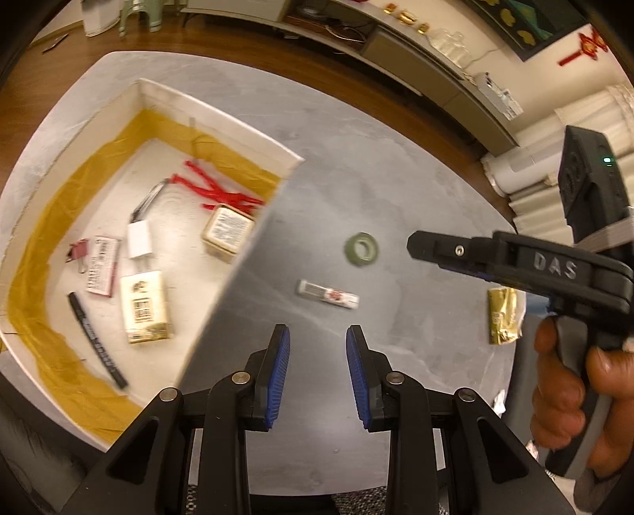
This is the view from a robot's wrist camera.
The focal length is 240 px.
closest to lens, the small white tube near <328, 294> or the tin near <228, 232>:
The tin.
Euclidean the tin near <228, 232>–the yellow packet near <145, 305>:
123 millimetres.
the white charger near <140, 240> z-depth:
225 millimetres.
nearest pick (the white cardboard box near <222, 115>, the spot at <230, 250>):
The white cardboard box near <222, 115>.
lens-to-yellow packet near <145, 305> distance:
211 millimetres.
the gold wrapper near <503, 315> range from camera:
428 millimetres.
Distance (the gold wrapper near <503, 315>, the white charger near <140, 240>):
675 millimetres.
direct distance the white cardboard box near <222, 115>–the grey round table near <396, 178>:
332 millimetres.
